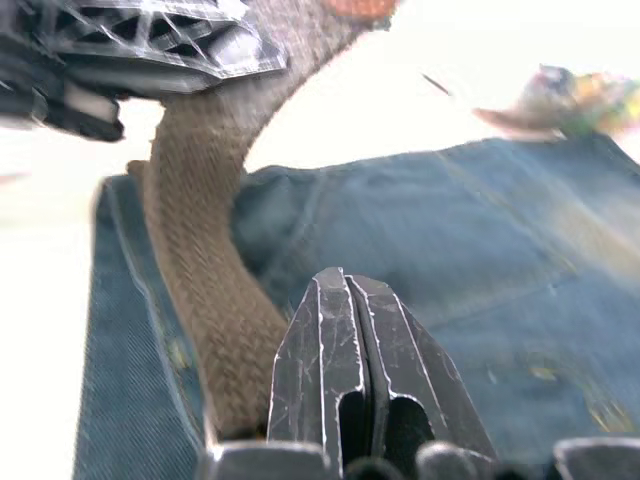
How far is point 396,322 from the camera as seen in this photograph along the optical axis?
0.071 m

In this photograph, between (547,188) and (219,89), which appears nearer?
(219,89)

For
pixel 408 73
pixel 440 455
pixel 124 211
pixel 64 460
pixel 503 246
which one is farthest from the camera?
pixel 408 73

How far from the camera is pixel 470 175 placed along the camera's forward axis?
0.999ft

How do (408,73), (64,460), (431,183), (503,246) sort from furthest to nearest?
(408,73) → (431,183) → (503,246) → (64,460)

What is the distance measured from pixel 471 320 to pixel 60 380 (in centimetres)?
17.5

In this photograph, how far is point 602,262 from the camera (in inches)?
9.65

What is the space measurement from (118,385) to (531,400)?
162mm

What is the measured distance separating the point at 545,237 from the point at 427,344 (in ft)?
0.758

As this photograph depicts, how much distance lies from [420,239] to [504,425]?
111mm

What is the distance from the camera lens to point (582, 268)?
0.780 ft

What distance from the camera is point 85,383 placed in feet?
0.455

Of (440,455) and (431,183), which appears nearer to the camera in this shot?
(440,455)

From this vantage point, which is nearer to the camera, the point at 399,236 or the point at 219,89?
the point at 219,89

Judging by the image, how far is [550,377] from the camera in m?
0.172

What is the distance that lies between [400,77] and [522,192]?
0.788 feet

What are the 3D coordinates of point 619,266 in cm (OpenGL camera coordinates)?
(18.7, -1.7, -24.5)

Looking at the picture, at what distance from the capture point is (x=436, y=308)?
195 mm

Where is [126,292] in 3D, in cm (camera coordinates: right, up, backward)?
(-8.4, -2.3, -17.0)

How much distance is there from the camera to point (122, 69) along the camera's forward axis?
131mm

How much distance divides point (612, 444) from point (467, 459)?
19 millimetres

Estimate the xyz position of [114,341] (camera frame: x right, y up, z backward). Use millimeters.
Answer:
(-81, -40, -152)

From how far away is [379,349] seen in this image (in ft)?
0.213
